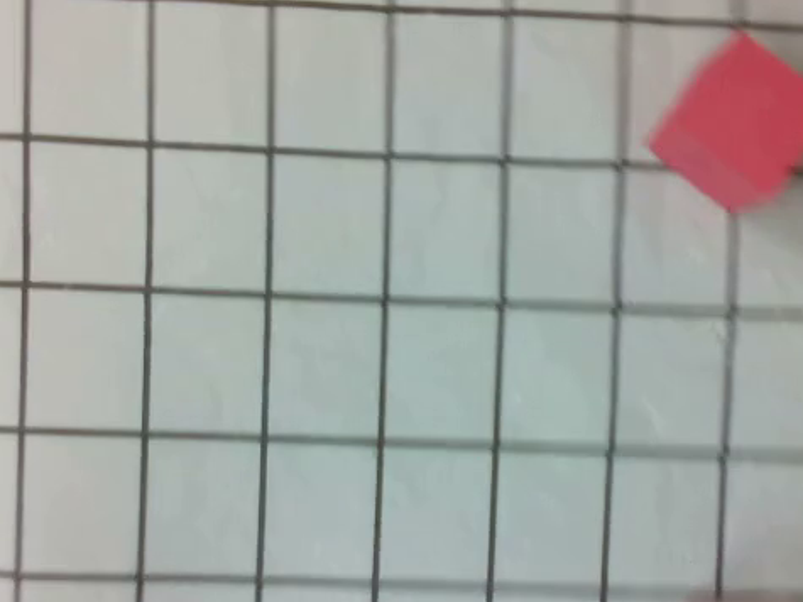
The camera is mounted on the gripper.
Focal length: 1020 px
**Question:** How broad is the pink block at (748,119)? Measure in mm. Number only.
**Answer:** 42

